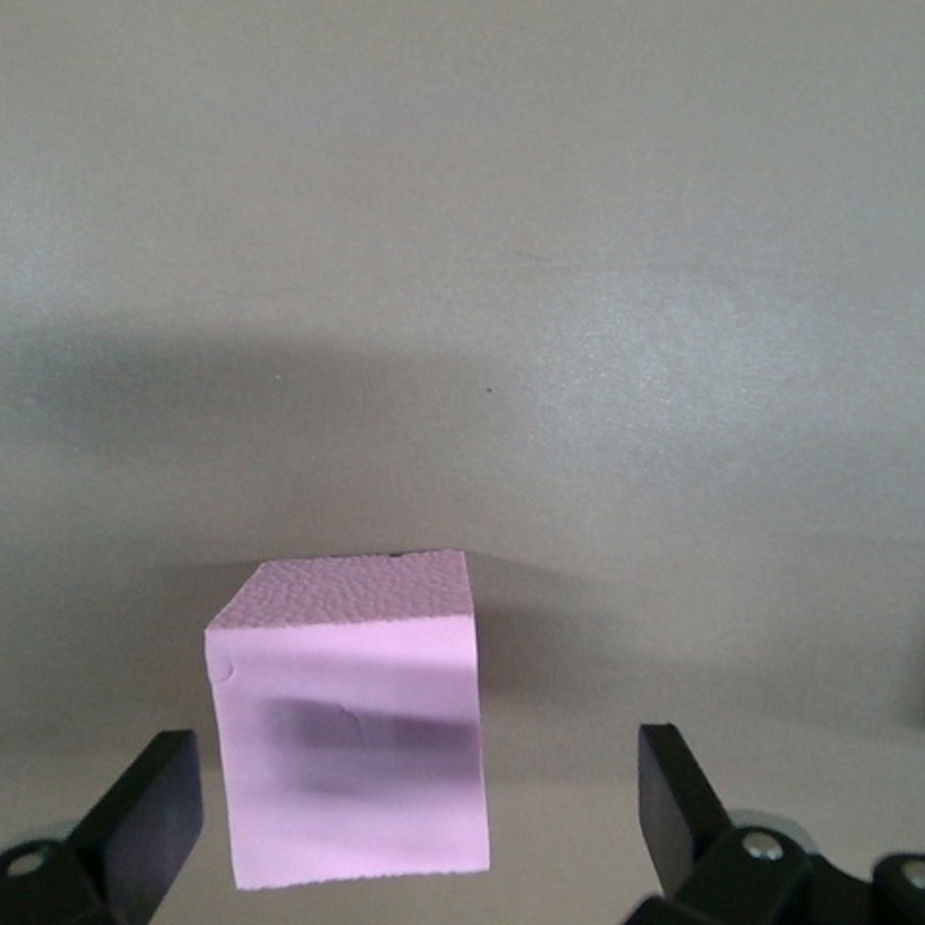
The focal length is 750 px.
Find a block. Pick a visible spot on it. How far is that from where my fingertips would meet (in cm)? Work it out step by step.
Where the fingertips would meet: pixel (422, 737), depth: about 16.4 cm
Block: pixel (340, 660), depth: about 15.5 cm
Forward = object depth - fingertip depth = 15.5 - 16.4 = -0.9 cm
Right of the fingertips: about -1.6 cm
Down from the fingertips: about -1.9 cm
Distance = sqrt(forward^2 + right^2 + down^2) = sqrt((-0.9)^2 + (-1.6)^2 + (-1.9)^2) = 2.6 cm
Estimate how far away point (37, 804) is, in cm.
22.6
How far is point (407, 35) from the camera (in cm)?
20.7
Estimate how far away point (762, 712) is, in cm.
23.3
